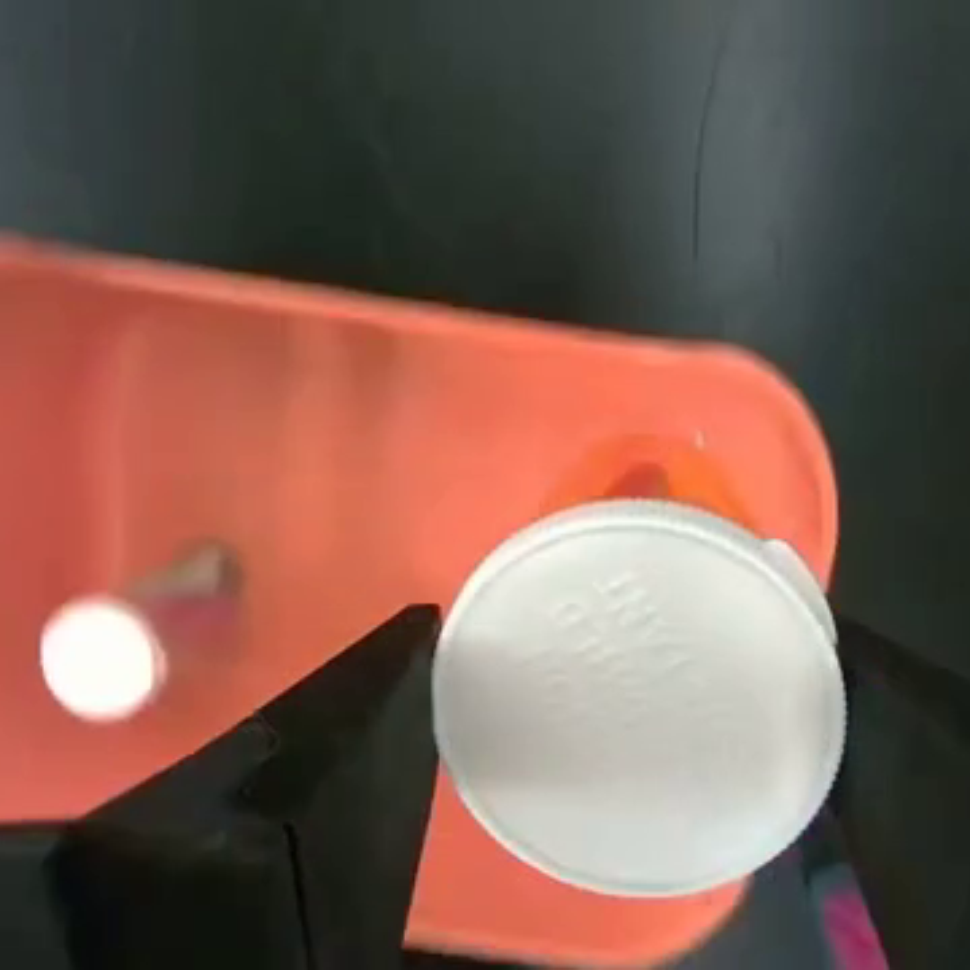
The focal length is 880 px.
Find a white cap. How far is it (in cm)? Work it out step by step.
Location: (639, 696)
Edge pixels: (638, 499), (638, 895)
Size in the image = 895 - 499 = 396 px
True size ≈ 5.1 cm
Distance from the camera = focal length × true size / size in the image = 880 × 5.1 / 396 = 11.3 cm
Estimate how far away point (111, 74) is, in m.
0.24
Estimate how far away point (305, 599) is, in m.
0.27
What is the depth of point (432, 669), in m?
0.10
